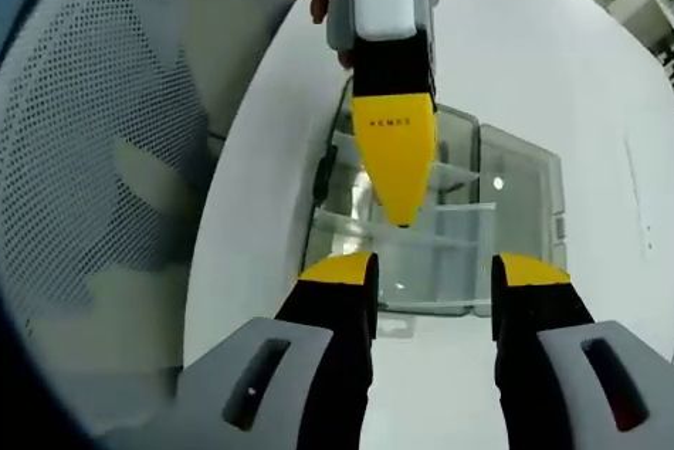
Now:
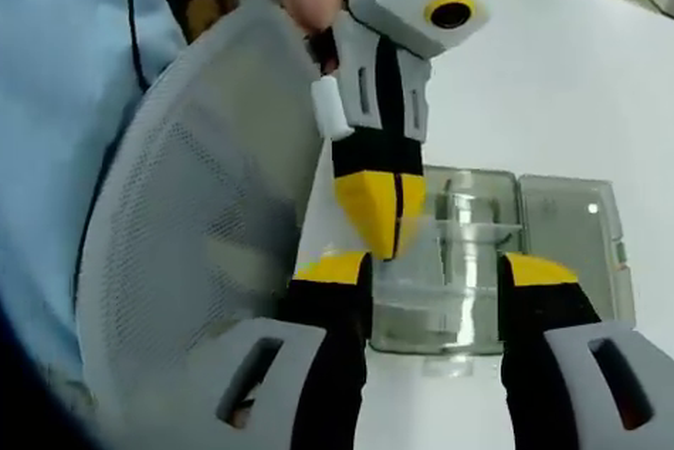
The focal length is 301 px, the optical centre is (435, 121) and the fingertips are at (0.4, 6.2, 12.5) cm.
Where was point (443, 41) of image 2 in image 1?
out of view
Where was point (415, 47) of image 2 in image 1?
out of view
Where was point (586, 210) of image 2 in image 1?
[534, 177]
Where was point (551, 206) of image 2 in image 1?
[504, 163]
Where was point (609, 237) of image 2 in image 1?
[550, 209]
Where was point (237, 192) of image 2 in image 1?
[161, 79]
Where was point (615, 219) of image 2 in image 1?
[558, 193]
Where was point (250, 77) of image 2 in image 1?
out of view
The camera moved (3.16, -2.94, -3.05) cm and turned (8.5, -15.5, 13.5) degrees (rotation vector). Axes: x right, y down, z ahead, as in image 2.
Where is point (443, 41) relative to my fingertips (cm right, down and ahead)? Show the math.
In image 1: out of view, so can't triangulate
Depth ≈ 18.0 cm
Right of the camera = (x - centre x) * depth / focal length = (443 - 435) * 18.0 / 301 = 0.5 cm
Down from the camera = (y - centre y) * depth / focal length = (41 - 121) * 18.0 / 301 = -4.8 cm
From the fingertips = (right, down, depth) - fingertips = (0.5, -4.8, 18.0) - (0.4, 6.2, 12.5) = (0.1, -11.0, 5.5) cm
Between the fingers? no
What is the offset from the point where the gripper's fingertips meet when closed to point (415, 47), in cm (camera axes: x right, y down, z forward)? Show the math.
In image 1: out of view, so can't triangulate
Depth ≈ 18.3 cm
Right of the camera = (x - centre x) * depth / focal length = (415 - 435) * 18.3 / 301 = -1.2 cm
Down from the camera = (y - centre y) * depth / focal length = (47 - 121) * 18.3 / 301 = -4.5 cm
From the fingertips = (right, down, depth) - fingertips = (-1.2, -4.5, 18.3) - (0.4, 6.2, 12.5) = (-1.6, -10.7, 5.8) cm
Between the fingers? no
